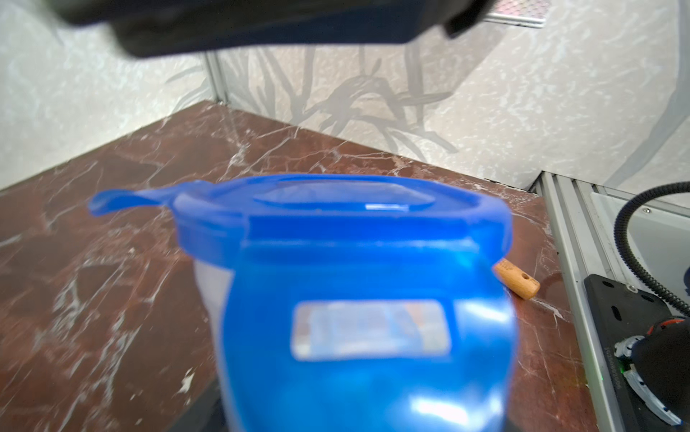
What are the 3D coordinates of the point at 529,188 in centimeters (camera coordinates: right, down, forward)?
(35.8, -4.8, 46.4)

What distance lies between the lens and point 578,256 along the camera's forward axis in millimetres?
307

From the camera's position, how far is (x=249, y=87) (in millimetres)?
599

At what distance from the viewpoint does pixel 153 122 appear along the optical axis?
0.480 metres

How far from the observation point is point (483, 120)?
42.8cm

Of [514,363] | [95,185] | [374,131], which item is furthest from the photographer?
[374,131]

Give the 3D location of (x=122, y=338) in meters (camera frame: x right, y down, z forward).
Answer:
(-0.197, 0.103, 0.215)

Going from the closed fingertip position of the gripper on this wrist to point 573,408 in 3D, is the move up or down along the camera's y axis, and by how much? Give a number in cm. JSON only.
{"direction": "down", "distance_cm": 9.8}

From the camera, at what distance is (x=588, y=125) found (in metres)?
0.374

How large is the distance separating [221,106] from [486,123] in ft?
1.795

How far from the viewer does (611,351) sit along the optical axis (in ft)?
0.725

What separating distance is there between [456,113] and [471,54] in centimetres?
8.6

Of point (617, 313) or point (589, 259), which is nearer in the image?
point (617, 313)

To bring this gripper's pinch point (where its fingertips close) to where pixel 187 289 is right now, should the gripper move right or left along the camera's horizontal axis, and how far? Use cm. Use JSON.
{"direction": "left", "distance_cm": 16.1}

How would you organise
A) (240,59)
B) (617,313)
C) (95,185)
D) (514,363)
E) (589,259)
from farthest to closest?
(240,59), (95,185), (589,259), (617,313), (514,363)

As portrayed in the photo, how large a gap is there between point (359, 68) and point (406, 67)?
0.295 feet

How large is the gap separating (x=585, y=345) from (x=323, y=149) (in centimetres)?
41.6

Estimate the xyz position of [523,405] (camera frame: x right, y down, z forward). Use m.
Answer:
(0.148, 0.146, 0.198)

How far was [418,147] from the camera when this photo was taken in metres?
0.504

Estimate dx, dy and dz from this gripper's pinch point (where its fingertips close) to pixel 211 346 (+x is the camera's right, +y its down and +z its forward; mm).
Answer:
(-117, 58, 119)

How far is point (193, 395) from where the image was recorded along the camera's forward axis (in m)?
0.190

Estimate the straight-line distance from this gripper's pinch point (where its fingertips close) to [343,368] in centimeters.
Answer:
3.1

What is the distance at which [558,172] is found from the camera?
1.404 feet

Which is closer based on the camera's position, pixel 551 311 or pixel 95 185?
pixel 551 311

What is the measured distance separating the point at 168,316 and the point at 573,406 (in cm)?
36.3

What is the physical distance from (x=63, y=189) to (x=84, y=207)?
6.2 cm

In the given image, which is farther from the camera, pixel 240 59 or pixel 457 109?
pixel 240 59
